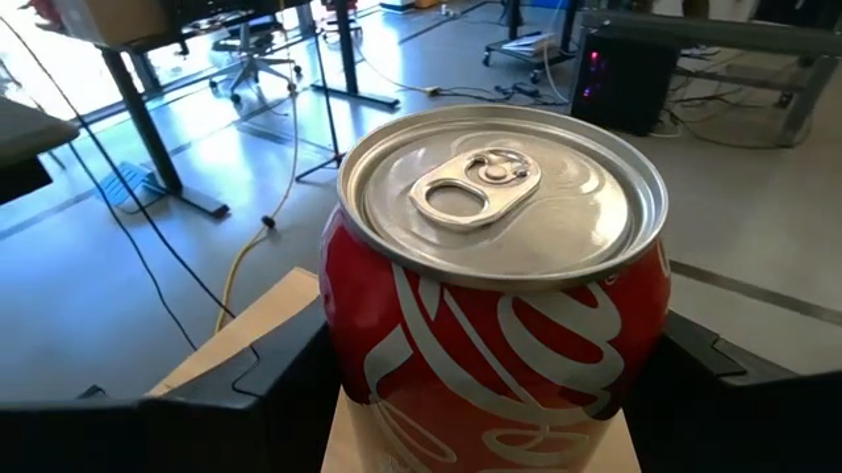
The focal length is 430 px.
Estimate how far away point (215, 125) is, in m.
2.843
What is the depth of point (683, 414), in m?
0.071
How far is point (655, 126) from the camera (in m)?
2.512
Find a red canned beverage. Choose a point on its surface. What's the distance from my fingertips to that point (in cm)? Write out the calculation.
Where the fingertips would meet: pixel (463, 314), depth: about 11.0 cm
Red canned beverage: pixel (495, 275), depth: about 5.8 cm
Ahead = object depth - fingertip depth = 5.8 - 11.0 = -5.2 cm
Right of the fingertips: about 0.0 cm
Down from the fingertips: about -1.4 cm
Total distance = sqrt(ahead^2 + right^2 + down^2) = sqrt((-5.2)^2 + 0.0^2 + (-1.4)^2) = 5.4 cm
